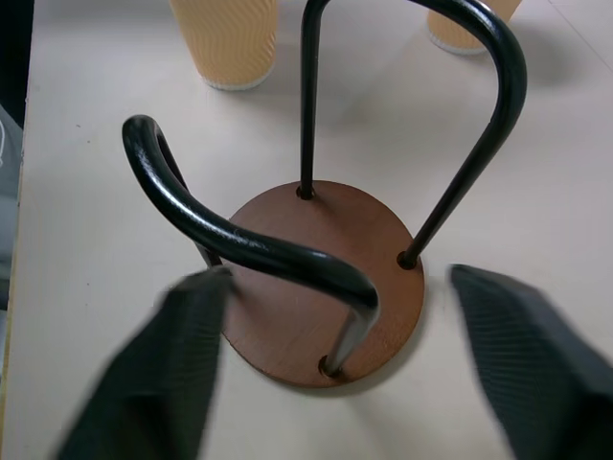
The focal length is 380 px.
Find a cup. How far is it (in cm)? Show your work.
Position in the image: (228, 34)
Endpoints: (187, 45), (274, 45)
Size in the image = 274 − 187 = 87 px
Physical size ≈ 5.3 cm
Distance = focal length × physical size / size in the image = 380 × 5.3 / 87 = 23.1 cm
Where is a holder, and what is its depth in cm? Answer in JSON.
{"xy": [283, 325], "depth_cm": 17.6}
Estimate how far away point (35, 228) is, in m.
0.20
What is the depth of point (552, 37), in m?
0.28
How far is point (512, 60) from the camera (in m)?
0.09
